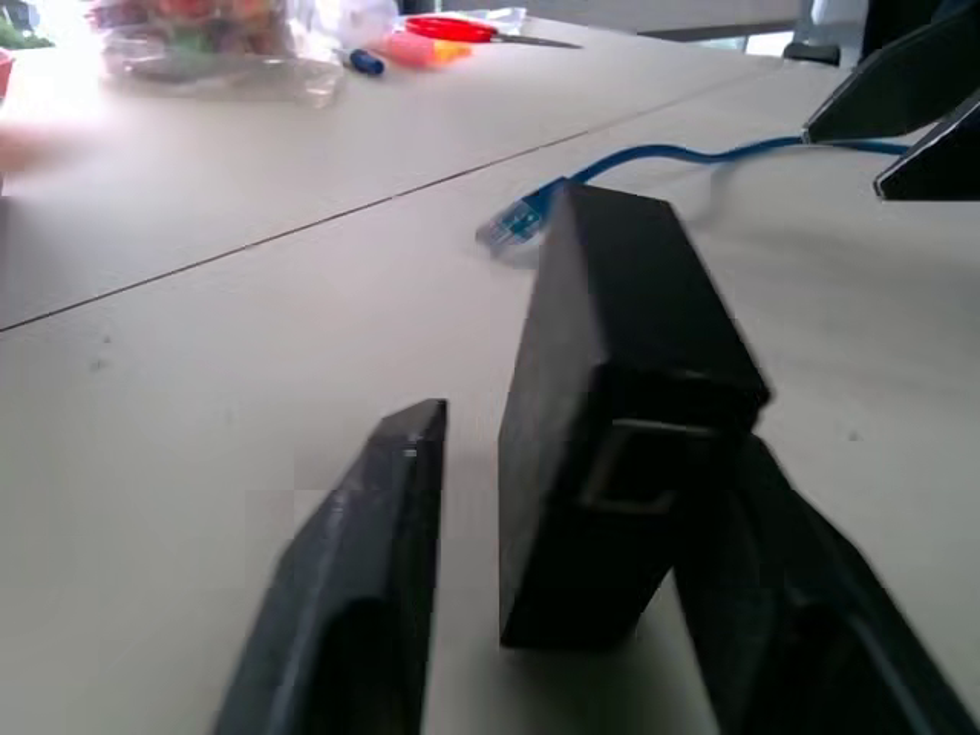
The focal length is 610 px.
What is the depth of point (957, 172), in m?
0.13
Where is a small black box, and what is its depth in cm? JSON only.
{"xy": [637, 389], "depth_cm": 6.3}
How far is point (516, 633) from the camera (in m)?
0.09
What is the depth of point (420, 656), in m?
0.07
